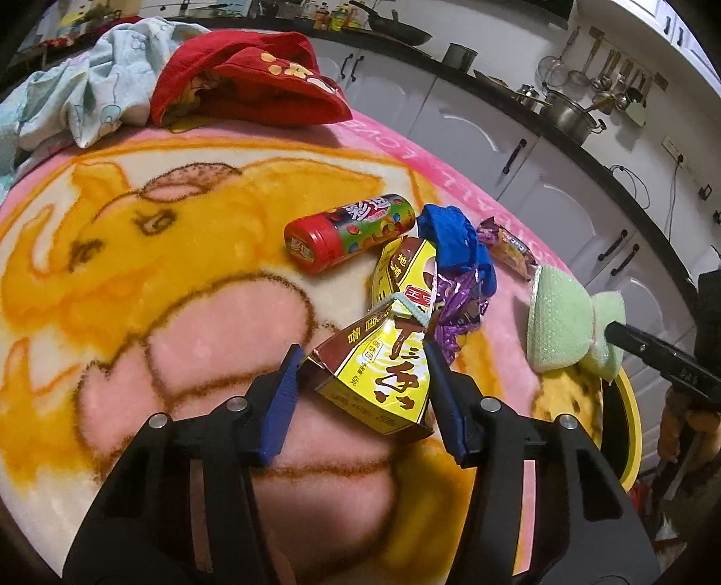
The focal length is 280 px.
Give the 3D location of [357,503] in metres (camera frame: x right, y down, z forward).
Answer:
(-0.001, 0.088, 0.087)

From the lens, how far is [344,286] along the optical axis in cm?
15.9

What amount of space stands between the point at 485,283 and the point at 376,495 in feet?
0.519

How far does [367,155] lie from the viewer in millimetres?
298

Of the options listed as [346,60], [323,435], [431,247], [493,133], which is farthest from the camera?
[346,60]

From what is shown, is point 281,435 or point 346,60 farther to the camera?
point 346,60

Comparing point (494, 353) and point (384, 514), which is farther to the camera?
point (494, 353)

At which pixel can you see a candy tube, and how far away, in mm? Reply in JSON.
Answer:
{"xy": [347, 230], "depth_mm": 150}

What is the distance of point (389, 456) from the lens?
10.5 cm

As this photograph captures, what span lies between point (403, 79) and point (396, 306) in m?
1.012

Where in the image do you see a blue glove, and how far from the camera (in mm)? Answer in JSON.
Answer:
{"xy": [455, 243], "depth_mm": 169}

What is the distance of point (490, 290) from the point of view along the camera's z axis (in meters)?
0.195

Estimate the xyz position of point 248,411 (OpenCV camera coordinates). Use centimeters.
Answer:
(-3.4, 3.8, 7.3)

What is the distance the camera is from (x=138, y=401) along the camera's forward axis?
79 millimetres

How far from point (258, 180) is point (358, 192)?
87mm

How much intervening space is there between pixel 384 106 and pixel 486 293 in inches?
38.43

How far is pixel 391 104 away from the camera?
2.844 ft

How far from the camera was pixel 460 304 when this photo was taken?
0.448 feet

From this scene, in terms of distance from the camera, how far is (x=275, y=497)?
7.9 centimetres

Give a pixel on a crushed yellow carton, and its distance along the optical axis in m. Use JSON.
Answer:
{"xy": [379, 374], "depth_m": 0.100}
